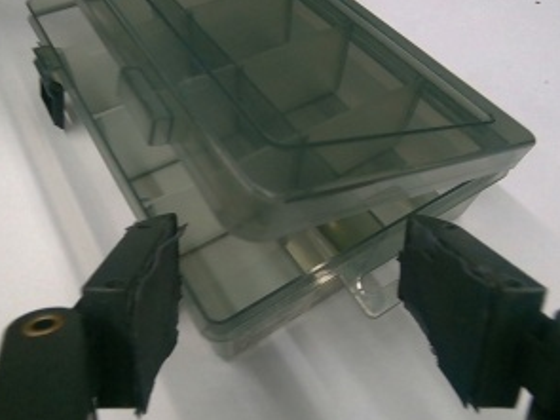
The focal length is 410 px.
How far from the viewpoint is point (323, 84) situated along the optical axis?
0.710 ft

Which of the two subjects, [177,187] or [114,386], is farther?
[177,187]

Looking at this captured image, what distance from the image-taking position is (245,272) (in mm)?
166

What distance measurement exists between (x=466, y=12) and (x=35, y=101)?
0.281 metres

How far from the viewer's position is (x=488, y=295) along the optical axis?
0.071m

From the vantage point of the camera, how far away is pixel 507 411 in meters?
0.144

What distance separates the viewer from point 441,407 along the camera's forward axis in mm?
144

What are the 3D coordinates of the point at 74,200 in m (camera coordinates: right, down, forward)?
(-0.093, -0.004, 0.181)

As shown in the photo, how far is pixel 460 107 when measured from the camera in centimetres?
16.8

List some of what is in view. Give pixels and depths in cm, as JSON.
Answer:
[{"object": "tray", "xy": [253, 274], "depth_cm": 16.6}]

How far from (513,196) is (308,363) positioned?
12.8cm

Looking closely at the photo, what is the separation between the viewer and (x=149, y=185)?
0.188 m

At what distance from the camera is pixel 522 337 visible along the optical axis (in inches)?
2.80

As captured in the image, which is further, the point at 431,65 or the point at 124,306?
the point at 431,65

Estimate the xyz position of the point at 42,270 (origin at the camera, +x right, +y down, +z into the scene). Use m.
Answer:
(-0.096, 0.025, 0.160)

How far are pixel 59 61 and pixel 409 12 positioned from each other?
227 millimetres

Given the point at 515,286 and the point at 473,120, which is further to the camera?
the point at 473,120

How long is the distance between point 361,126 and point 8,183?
6.29 inches
